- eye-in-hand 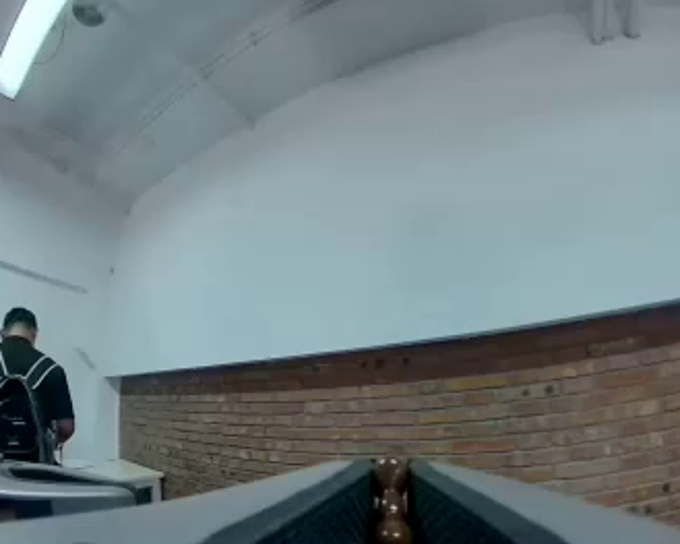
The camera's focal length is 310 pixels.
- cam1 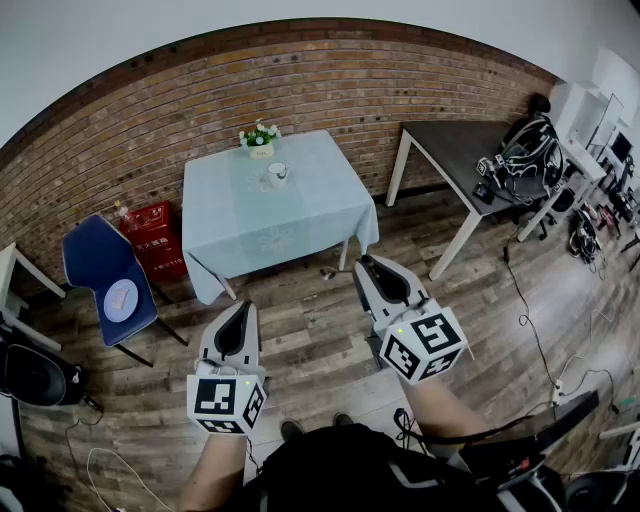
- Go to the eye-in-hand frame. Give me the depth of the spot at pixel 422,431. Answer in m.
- 1.05 meters
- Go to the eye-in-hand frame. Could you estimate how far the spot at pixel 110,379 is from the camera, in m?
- 2.32 meters
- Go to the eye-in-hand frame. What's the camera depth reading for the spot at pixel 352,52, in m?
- 1.72 meters
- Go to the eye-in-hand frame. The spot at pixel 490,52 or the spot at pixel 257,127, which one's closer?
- the spot at pixel 490,52
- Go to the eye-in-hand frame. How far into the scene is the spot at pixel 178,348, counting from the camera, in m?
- 1.76 meters
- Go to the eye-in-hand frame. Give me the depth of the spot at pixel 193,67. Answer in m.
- 1.84 meters
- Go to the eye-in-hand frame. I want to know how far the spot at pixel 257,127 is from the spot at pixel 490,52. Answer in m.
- 1.54 meters
